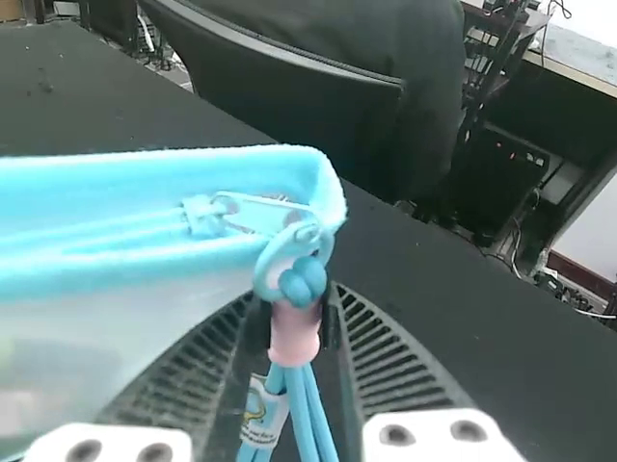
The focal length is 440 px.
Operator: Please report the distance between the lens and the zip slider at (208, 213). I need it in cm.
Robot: 12.4 cm or so.
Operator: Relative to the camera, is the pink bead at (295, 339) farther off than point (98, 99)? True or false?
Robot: false
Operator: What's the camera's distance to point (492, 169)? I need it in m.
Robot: Around 1.279 m.
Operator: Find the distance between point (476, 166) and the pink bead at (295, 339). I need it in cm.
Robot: That's roughly 129.0 cm.
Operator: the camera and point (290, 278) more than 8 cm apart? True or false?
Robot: true
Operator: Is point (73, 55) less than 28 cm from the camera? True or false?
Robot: false
